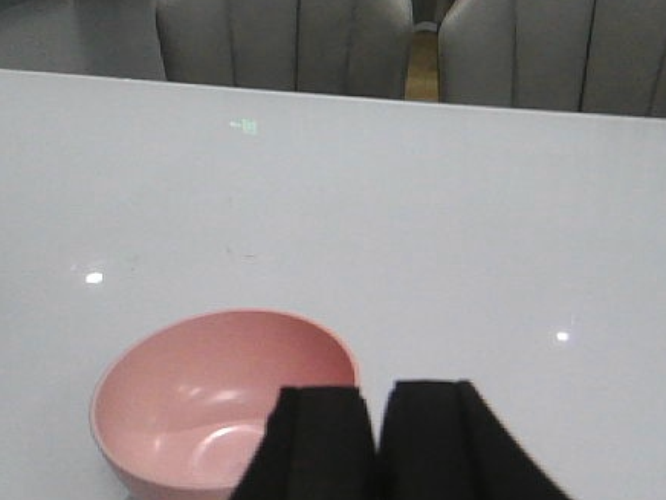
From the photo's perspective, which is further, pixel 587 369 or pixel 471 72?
pixel 471 72

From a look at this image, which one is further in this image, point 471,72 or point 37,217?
point 471,72

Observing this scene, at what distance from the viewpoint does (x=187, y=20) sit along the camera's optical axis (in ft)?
4.42

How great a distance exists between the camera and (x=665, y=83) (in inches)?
45.43

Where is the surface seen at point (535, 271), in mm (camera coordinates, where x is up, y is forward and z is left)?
(-16, 573, -155)

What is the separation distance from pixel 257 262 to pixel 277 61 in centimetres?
89.1

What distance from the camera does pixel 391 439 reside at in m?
0.10

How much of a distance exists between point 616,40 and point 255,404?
1000 mm

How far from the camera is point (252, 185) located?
718mm

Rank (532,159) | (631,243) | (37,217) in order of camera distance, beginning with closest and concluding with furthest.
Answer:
(631,243)
(37,217)
(532,159)

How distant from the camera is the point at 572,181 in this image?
707 millimetres

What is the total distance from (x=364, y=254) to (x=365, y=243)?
17 millimetres

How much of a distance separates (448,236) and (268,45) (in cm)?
88.9

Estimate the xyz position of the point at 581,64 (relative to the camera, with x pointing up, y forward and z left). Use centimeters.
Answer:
(30.7, 123.4, -41.2)

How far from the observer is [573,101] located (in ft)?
4.11

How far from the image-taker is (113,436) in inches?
15.20

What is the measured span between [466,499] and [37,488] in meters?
0.38

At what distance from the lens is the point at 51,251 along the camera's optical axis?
623 millimetres

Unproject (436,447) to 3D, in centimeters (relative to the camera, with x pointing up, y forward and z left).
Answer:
(-2.5, 9.7, -1.3)

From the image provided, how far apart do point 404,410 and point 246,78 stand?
137.4cm

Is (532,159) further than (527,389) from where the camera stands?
Yes

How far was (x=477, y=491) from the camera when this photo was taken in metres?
0.09

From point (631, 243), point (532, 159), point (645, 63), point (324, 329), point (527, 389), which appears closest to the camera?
point (324, 329)
